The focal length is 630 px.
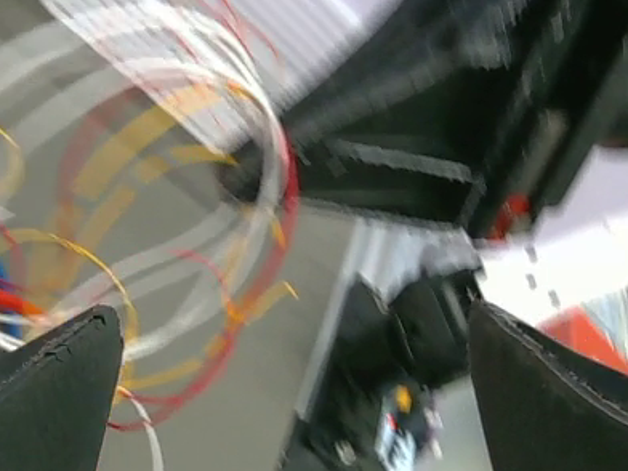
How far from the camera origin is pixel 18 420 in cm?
9.4

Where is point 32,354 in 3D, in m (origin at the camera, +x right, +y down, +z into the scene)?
(-0.049, 0.021, 0.107)

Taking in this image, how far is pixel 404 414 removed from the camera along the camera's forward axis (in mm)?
574

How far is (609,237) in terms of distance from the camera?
466mm

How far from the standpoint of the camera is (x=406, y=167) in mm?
200

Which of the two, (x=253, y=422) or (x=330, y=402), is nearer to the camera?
(x=253, y=422)

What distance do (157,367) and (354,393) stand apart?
0.186m

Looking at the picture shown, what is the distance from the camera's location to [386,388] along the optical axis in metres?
0.536

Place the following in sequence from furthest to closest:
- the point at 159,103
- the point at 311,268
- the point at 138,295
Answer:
the point at 311,268
the point at 159,103
the point at 138,295

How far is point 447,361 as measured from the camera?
1.526ft

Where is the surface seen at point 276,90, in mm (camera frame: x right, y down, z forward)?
(-44, -169, 729)

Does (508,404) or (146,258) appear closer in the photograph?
(508,404)

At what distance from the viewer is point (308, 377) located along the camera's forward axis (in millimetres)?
532

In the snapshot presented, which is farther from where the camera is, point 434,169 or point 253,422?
point 253,422

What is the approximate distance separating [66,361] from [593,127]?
0.496ft

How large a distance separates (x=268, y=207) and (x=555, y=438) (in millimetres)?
122

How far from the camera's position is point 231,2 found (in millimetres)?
689

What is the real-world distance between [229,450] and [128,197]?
20.8cm

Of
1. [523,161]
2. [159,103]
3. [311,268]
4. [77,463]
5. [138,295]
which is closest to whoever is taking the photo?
[77,463]

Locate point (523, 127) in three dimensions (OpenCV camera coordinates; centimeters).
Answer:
(6.0, -3.1, 18.3)

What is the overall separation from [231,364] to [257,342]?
37mm

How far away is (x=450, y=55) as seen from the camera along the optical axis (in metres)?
0.172

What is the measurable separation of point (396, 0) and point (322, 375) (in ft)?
1.282
